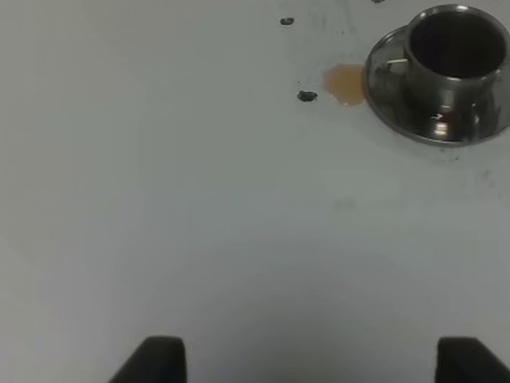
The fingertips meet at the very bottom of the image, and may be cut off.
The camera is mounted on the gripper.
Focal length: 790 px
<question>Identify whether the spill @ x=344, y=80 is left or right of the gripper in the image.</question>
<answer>right</answer>
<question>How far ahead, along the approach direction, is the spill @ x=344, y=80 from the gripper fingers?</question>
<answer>about 34.4 centimetres</answer>
